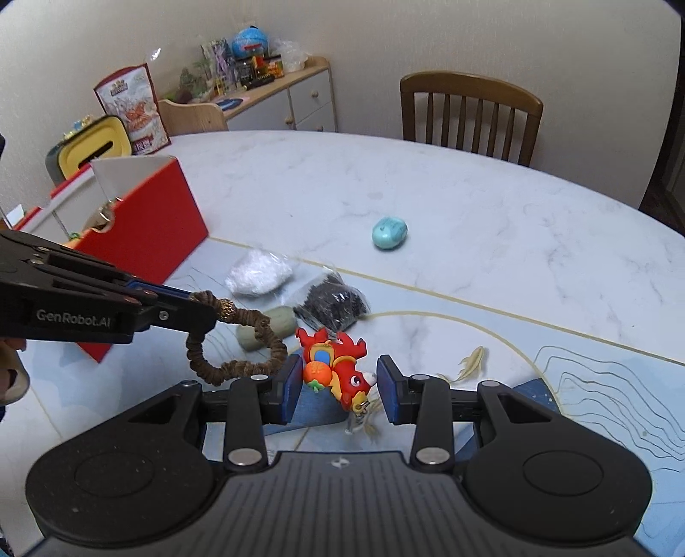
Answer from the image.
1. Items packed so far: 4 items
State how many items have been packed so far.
So far, 4 items have been packed.
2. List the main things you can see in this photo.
There is a table with a red box, a small colourful toy, a brown braided loop, small plastic-wrapped items and a turquoise object, plus a wooden chair and a cabinet behind it.
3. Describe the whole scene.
A robot's black grippers reach over a pale, marble-look table with a blue and white patterned covering on part of it. Several small items are spread across the table, and a red box stands at the left. Behind the table are a wooden chair, a plain wall and a low cabinet with things on top.
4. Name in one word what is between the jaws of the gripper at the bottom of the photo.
Toy
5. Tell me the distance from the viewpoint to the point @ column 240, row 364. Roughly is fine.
20 cm
